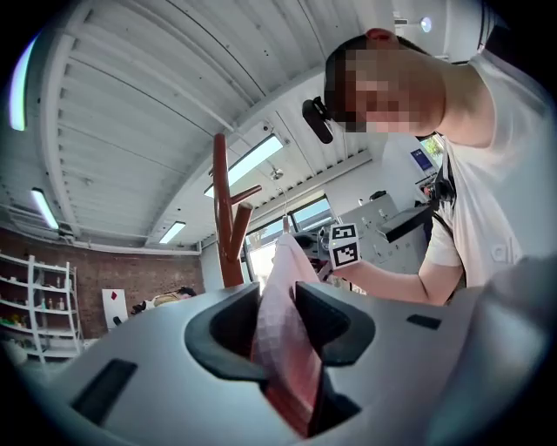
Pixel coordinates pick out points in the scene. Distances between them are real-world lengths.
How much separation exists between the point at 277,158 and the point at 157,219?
9.352 feet

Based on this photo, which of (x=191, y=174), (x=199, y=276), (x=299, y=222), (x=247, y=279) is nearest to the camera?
(x=191, y=174)

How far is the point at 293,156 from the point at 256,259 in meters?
3.27

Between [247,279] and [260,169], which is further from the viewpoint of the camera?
[247,279]

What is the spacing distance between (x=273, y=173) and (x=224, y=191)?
5.691 feet

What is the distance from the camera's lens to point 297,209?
3702mm

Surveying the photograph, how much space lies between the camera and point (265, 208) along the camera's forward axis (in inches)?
145.00

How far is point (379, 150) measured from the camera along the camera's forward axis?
2.16 meters

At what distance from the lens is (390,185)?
237.3 centimetres

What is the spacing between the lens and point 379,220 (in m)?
1.92

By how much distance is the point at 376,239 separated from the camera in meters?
1.91

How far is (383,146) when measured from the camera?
80.13 inches

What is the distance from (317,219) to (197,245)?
492.2 cm

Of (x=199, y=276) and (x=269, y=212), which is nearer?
(x=269, y=212)

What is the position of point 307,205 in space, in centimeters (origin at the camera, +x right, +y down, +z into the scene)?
(79.8, -46.3, 357.2)

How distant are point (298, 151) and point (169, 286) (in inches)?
234.06

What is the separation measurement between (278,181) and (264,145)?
60.76 inches

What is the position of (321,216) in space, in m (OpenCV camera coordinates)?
(1.123, -0.141, 3.356)

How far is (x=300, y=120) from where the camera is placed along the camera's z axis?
1533 mm

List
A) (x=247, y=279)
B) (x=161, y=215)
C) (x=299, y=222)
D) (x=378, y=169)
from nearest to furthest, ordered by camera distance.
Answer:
(x=161, y=215), (x=378, y=169), (x=299, y=222), (x=247, y=279)

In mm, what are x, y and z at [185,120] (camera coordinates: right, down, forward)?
(-1029, -1121, 1055)

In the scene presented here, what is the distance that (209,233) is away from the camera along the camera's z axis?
14.846 feet

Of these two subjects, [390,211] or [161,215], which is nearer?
[390,211]
